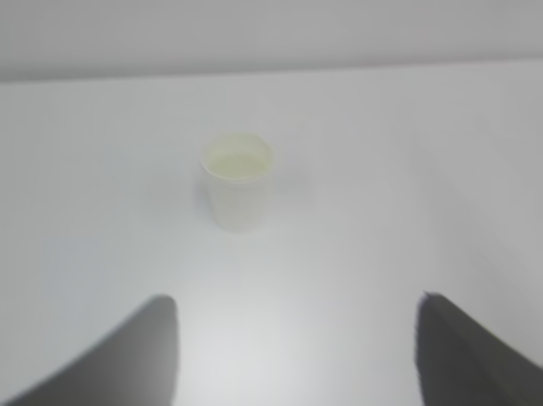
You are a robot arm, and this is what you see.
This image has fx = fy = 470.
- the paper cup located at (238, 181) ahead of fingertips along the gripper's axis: 12 inches.
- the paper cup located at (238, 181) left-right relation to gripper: Left.
